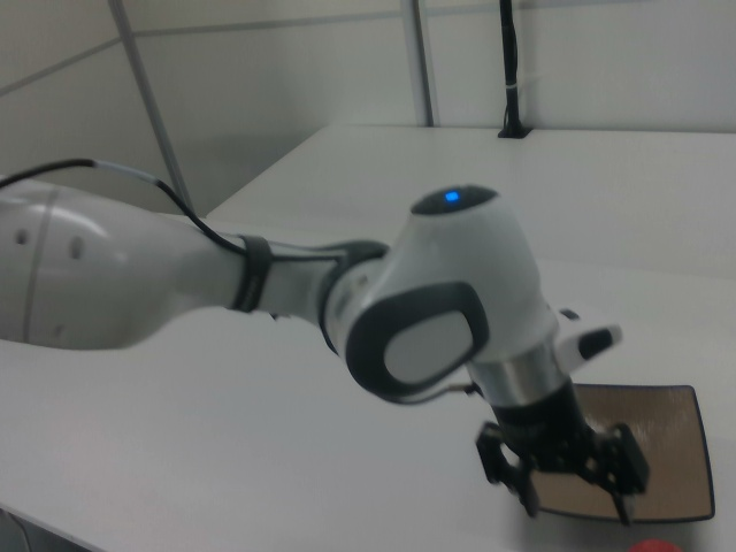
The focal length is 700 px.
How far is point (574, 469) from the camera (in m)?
0.623
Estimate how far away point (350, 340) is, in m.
0.521
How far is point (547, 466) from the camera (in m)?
0.644
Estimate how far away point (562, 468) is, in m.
0.637
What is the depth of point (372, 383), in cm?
53.0
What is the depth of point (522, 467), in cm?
65.2
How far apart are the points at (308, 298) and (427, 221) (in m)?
0.147
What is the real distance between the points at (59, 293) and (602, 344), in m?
0.419
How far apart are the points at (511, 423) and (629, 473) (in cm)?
11.0
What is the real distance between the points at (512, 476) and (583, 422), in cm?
10.2
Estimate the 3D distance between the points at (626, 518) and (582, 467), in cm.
7.1
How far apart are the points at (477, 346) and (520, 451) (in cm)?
16.8
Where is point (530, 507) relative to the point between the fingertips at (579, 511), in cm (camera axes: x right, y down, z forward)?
-4.3, 0.2, 1.6
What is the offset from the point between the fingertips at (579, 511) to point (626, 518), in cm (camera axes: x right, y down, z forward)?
3.1, -0.7, -4.0
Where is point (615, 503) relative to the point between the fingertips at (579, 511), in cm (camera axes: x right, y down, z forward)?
2.0, -2.2, -4.5
